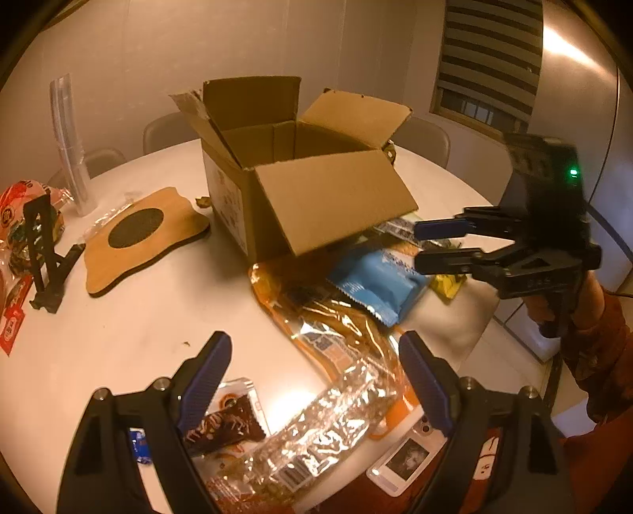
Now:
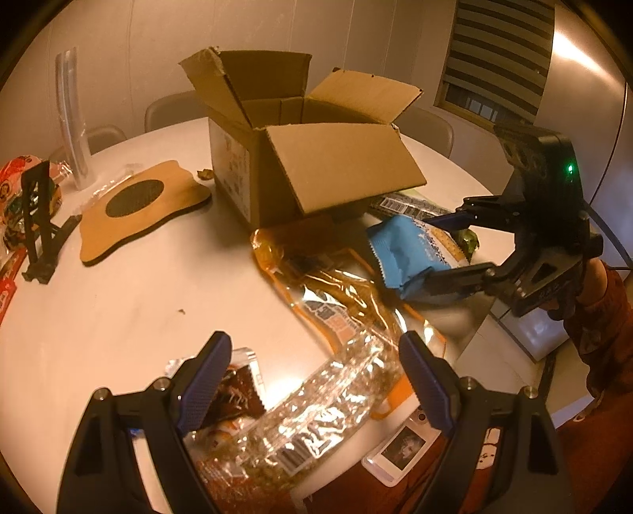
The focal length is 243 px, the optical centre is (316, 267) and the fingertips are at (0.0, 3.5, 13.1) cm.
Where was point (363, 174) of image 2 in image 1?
[353, 207]
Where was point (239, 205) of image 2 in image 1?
[236, 238]
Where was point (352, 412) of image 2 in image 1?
[348, 436]
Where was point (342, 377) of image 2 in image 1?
[339, 404]
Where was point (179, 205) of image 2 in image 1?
[180, 236]
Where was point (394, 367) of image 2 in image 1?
[388, 393]
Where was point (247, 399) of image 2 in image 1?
[248, 425]
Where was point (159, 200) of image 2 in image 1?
[160, 230]
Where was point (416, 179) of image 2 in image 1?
[408, 206]
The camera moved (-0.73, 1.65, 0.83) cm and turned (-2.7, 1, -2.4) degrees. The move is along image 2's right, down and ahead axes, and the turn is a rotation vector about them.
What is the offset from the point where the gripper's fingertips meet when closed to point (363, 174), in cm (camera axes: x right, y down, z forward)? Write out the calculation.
Same point in image 1: (353, 207)
Lens distortion: too large to triangulate
Depth by eye: about 16.2 cm
Right of the camera: about 3.3 cm
Down from the camera: about -6.7 cm
Offset = (right, down, depth) - fingertips = (3.3, -6.7, 16.2) - (0.0, 3.5, 13.1) = (3.3, -10.2, 3.1) cm
If I closed now, would that point be between the fingertips? no
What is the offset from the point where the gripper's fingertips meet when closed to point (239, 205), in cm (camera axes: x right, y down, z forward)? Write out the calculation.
Same point in image 1: (236, 238)
Lens distortion: too large to triangulate
Depth by eye: about 22.7 cm
Right of the camera: about -7.7 cm
Down from the camera: about -6.2 cm
Offset = (right, down, depth) - fingertips = (-7.7, -6.2, 22.7) - (0.0, 3.5, 13.1) = (-7.7, -9.7, 9.6) cm
If I closed now, would that point be between the fingertips? no
